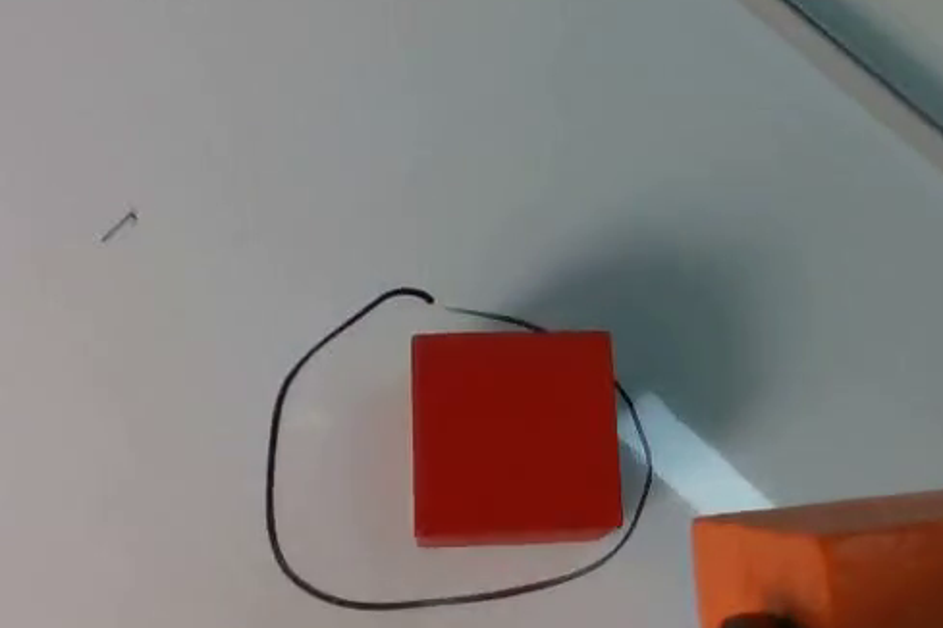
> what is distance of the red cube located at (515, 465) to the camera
10.8 in
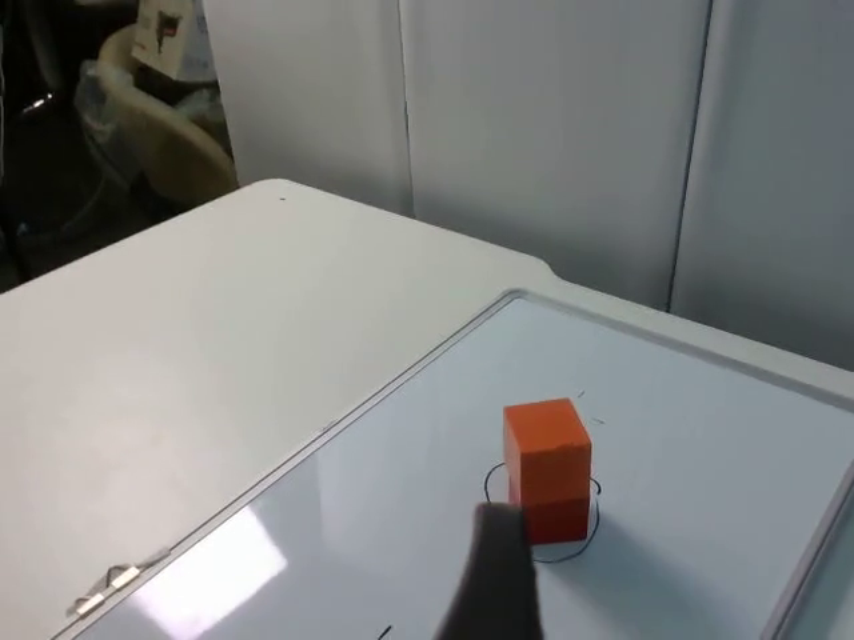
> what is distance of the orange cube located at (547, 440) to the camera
21.3 in
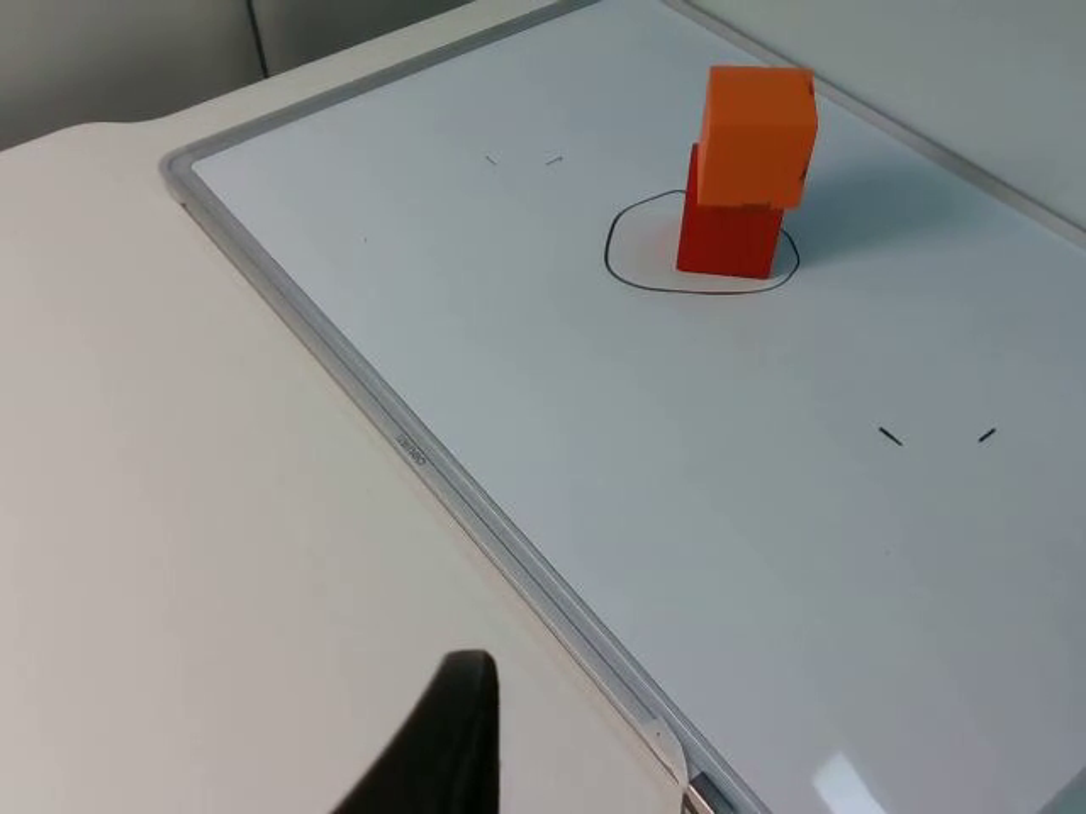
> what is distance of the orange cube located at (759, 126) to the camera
19.3 in
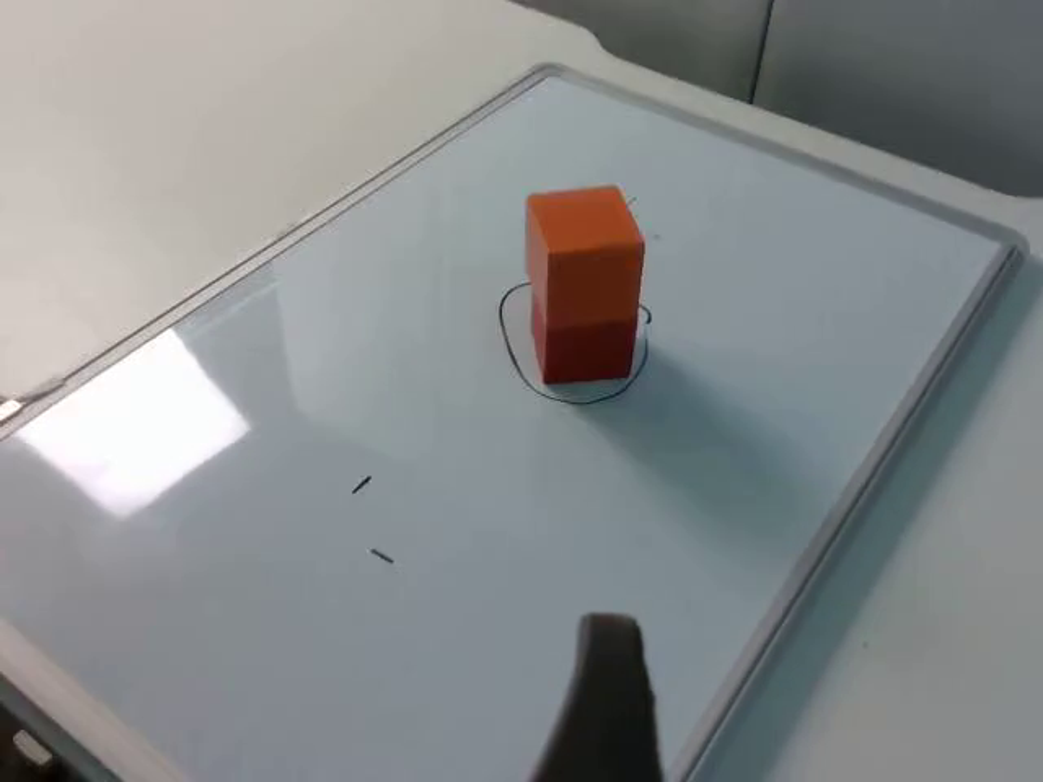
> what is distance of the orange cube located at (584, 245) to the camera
18.9 in
